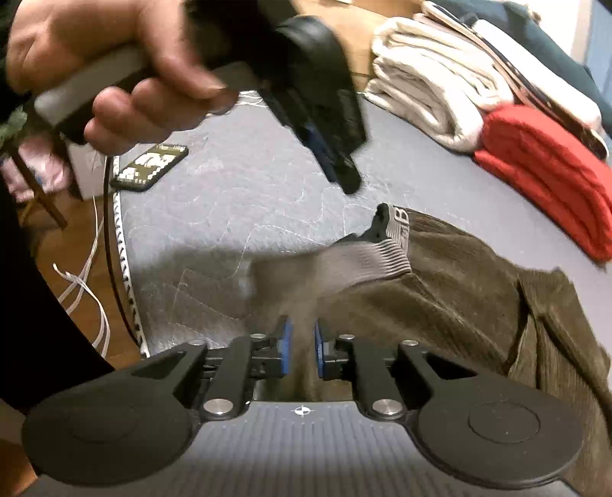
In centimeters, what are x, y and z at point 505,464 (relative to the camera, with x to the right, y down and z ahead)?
(3.7, 3.8, 3.3)

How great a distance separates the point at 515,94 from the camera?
2.222 feet

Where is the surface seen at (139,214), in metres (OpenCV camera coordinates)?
(-0.235, -0.064, 0.359)

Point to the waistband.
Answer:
[367, 260]

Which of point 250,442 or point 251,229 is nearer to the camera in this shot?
point 250,442

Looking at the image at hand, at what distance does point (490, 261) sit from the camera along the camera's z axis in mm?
384

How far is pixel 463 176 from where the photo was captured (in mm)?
698

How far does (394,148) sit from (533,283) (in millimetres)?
534

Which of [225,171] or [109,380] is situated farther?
[225,171]

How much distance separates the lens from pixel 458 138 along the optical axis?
797mm

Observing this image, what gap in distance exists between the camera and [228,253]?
35.2 cm

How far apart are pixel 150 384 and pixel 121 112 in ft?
0.483

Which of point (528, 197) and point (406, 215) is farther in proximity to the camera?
point (528, 197)

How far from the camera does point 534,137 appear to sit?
587 mm

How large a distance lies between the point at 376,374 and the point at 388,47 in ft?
4.356

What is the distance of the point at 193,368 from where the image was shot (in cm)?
7.5

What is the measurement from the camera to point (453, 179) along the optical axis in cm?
66.6

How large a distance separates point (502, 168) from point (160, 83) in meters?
0.976
